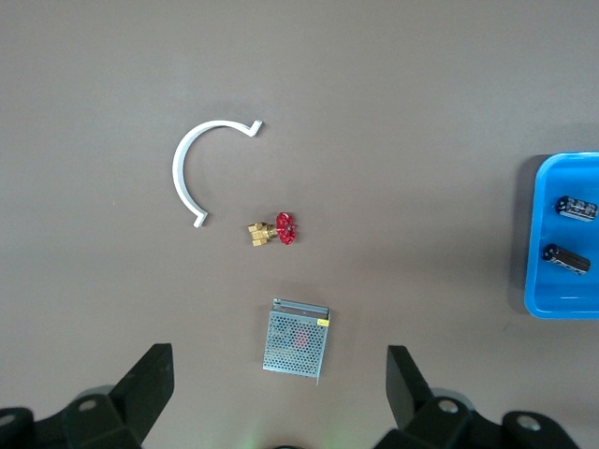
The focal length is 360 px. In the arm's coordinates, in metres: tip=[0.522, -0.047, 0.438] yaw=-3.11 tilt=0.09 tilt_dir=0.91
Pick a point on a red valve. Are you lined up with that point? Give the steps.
Red valve: at (285, 226)
Spot straight below the gripper: (312, 223)
Offset right in the picture ≈ -0.039 m
Offset up in the picture ≈ 0.001 m
Picture right, in the arm's axes = (cos(yaw), sin(yaw)) = (cos(-3.11), sin(-3.11)) = (-1.000, -0.032)
Picture up, in the arm's axes = (-sin(yaw), cos(yaw)) = (0.032, -1.000)
Move = offset right × picture right + offset up × picture up = -0.039 × (-1.000, -0.032) + 0.001 × (0.032, -1.000) = (0.039, 0.000) m
Target = tip + move = (0.522, -0.047) + (0.039, 0.000) = (0.561, -0.047) m
Distance to move = √(0.039² + 0.000²) = 0.039 m
Lined up (within 0.02 m)? 0.039 ≥ 0.02, so no
